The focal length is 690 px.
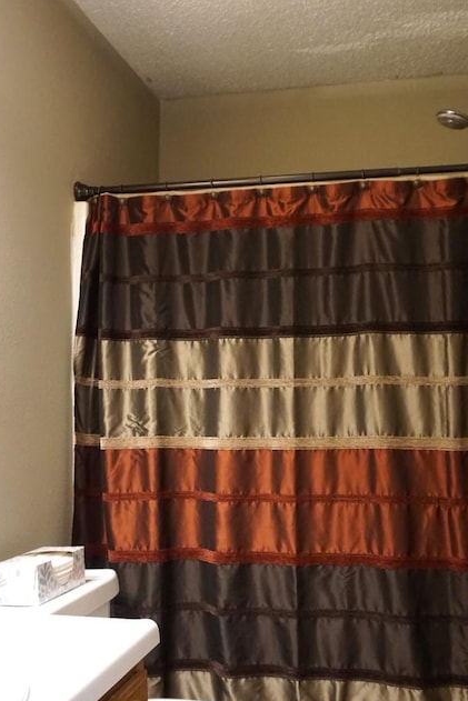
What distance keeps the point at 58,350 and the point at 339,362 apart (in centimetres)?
84

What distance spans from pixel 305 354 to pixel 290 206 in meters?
0.45

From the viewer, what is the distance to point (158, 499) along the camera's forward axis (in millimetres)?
2099

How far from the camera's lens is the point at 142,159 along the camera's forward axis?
278cm

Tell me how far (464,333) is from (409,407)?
0.26m

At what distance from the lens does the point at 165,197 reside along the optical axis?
2200mm

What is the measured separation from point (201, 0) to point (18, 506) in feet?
5.32

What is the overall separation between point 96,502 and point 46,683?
1125 mm

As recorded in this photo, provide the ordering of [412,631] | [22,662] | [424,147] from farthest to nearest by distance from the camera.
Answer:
[424,147] → [412,631] → [22,662]

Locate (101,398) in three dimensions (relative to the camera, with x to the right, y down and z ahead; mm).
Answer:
(-404, 149, 2154)

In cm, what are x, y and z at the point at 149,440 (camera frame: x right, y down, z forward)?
(-25, 27, 211)

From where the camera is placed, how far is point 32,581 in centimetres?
160

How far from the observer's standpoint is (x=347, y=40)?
8.06ft

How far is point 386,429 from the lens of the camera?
6.51 feet

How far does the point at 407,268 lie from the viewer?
6.64 feet

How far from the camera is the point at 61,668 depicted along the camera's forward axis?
1.12m

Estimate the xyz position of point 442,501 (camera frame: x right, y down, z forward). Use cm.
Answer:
(60, 44, 195)

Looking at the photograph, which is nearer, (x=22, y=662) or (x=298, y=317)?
(x=22, y=662)

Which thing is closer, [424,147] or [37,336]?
[37,336]

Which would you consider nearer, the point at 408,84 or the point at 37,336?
the point at 37,336

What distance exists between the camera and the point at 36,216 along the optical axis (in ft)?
6.64

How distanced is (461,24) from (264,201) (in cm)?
95

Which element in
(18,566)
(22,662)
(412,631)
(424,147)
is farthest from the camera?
(424,147)
